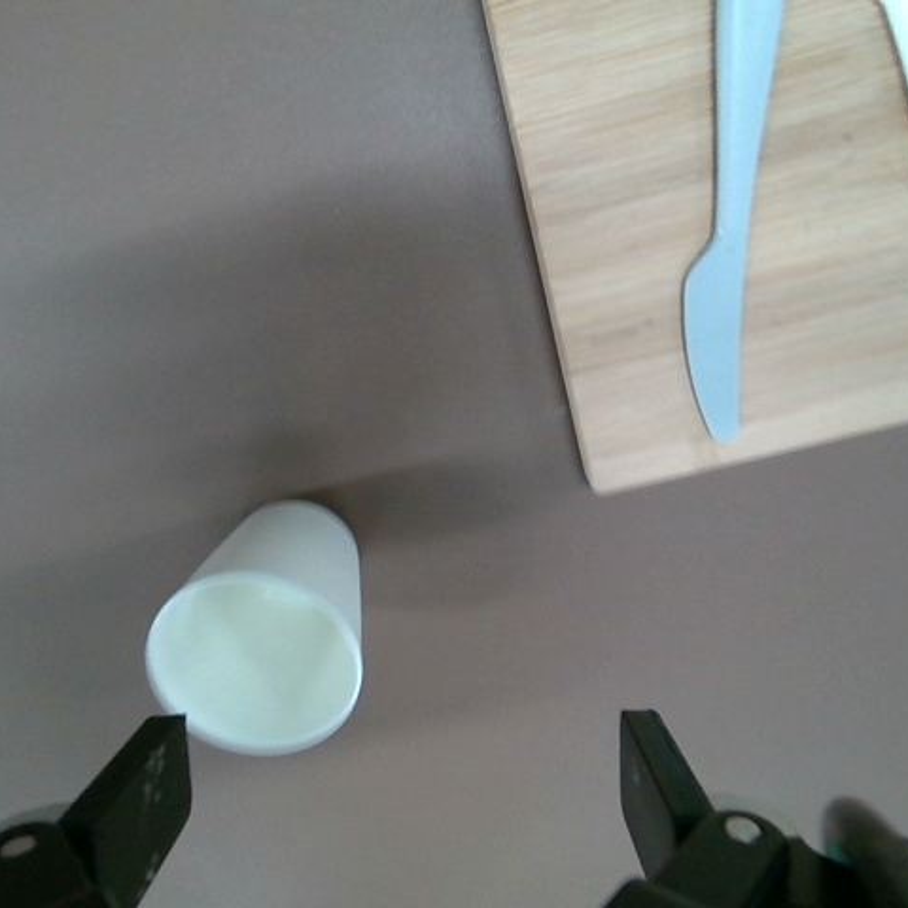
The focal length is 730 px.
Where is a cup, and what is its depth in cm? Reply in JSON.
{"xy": [252, 651], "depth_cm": 30.8}
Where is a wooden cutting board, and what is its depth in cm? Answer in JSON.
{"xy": [884, 322], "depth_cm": 28.5}
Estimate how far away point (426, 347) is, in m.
0.30
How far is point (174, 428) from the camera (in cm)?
31.1
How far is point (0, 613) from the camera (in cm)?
34.4
